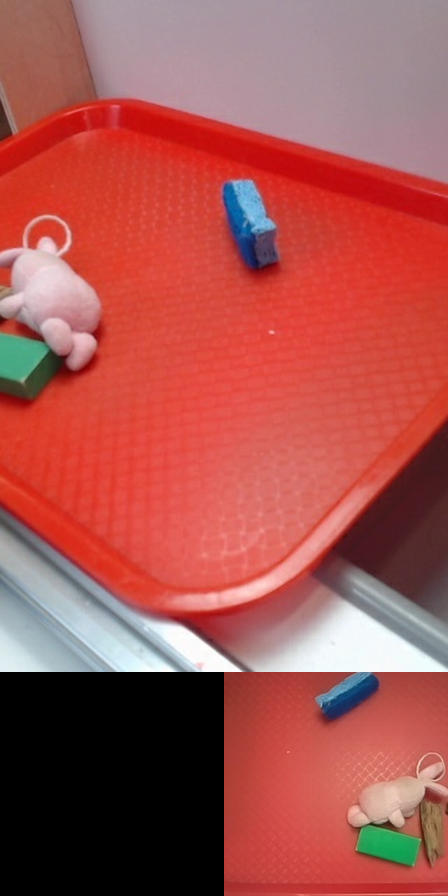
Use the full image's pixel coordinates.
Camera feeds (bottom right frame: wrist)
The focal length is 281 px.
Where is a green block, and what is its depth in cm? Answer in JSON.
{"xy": [388, 845], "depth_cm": 29.2}
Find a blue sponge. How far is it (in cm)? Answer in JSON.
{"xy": [346, 693], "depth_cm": 29.5}
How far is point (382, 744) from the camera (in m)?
0.311
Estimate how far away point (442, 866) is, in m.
0.300
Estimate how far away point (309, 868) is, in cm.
29.8
